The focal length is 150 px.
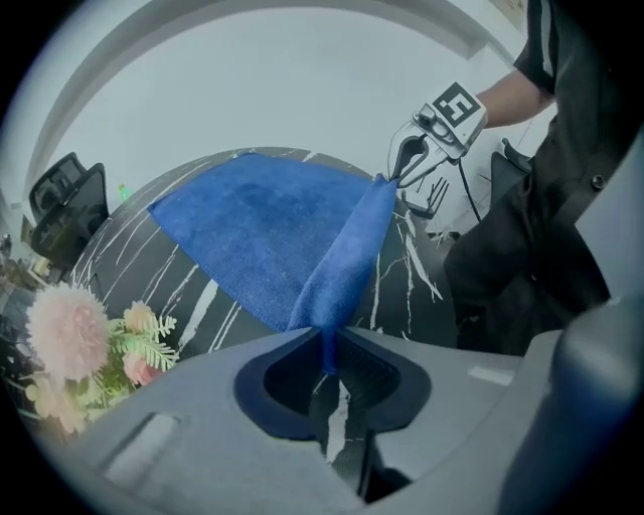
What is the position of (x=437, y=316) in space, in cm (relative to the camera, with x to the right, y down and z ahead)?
(11.5, 6.4, 12.7)

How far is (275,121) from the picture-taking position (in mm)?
559

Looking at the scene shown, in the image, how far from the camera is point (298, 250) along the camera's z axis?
0.164m

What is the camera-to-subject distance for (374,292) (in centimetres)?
14.2

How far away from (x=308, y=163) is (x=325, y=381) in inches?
14.93

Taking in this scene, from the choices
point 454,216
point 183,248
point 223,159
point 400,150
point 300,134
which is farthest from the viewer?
point 454,216

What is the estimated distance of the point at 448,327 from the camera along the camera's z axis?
12.0 cm

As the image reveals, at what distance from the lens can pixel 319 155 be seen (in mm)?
366

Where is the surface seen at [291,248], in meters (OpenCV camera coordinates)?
(-0.036, -0.006, 0.165)

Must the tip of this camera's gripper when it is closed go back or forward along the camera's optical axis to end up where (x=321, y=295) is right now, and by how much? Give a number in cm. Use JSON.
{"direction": "forward", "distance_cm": 2.4}

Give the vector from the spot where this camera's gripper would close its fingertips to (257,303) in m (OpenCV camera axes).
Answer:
(-0.070, -0.008, 0.020)

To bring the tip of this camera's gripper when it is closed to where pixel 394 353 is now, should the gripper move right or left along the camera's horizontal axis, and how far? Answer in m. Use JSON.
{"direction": "right", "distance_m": 0.028}

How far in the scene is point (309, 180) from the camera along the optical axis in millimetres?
256

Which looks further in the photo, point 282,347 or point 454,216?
point 454,216

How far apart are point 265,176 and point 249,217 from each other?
12.6 cm

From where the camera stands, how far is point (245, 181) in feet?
0.842

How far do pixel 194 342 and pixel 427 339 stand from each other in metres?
0.210

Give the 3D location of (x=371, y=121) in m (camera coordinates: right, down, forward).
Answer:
(0.237, -0.663, 0.594)

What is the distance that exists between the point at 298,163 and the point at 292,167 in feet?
0.106

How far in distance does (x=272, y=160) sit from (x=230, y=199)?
17.2 centimetres

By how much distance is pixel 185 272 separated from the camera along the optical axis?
138 millimetres

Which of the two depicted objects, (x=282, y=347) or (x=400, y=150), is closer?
(x=282, y=347)

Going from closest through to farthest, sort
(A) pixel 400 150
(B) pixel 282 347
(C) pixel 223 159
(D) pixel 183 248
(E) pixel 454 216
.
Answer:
(B) pixel 282 347
(D) pixel 183 248
(A) pixel 400 150
(C) pixel 223 159
(E) pixel 454 216

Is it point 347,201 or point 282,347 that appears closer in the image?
point 282,347

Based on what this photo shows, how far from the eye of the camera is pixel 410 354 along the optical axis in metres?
0.063

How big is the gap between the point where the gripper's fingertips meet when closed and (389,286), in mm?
73

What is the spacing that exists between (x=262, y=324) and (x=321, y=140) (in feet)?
2.730
